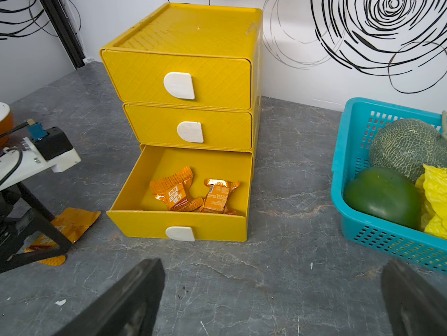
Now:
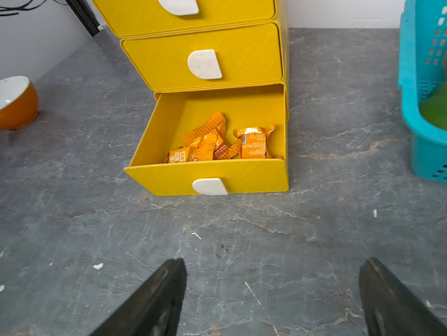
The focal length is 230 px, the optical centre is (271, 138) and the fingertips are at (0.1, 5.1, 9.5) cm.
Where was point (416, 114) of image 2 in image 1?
[339, 194]
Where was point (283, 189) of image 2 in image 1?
[241, 240]
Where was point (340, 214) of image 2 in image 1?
[284, 265]
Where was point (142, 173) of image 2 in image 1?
[122, 217]
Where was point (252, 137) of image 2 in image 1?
[218, 188]
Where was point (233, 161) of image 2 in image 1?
[205, 214]
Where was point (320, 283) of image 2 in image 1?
[263, 323]
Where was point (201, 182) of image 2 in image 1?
[174, 229]
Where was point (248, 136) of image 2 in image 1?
[215, 187]
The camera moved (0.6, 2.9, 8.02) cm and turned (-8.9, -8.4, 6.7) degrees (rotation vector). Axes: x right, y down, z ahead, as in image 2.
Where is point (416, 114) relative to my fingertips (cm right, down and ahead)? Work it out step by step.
Same point in image 1: (339, 194)
Lens distortion: small
Without the rotation = (339, 194) rotated by (8.9, 8.4, -6.7) degrees = (380, 149)
Disparity in x = 380 - 416 = -36 px
Pixels from centre = 380 - 271 = 109 px
Depth = (focal length * move right - pixels from centre * move ahead) / disparity = (230 * 0.6 - 109 * 8.02) / (-36) = (138 - 874.18) / (-36) = -736.18 / (-36) = 20.4 cm
Right of the camera = (x - centre x) * depth / focal length = (416 - 271) * 20.4 / 230 = 12.9 cm
Down from the camera = (y - centre y) * depth / focal length = (114 - 138) * 20.4 / 230 = -2.1 cm
From the fingertips = (right, down, depth) - fingertips = (12.9, -2.1, 20.4) - (0.1, 5.1, 9.5) = (12.8, -7.2, 10.9) cm
Between the fingers? no
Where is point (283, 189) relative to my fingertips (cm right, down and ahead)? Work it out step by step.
Same point in image 1: (241, 240)
Lens distortion: small, but non-square pixels can throw off triangulation
Depth ≈ 28.3 cm
Right of the camera ≈ 1.4 cm
Down from the camera ≈ 5.9 cm
From the fingertips = (right, down, depth) - fingertips = (1.4, 5.9, 28.3) - (0.1, 5.1, 9.5) = (1.3, 0.8, 18.8) cm
Between the fingers? no
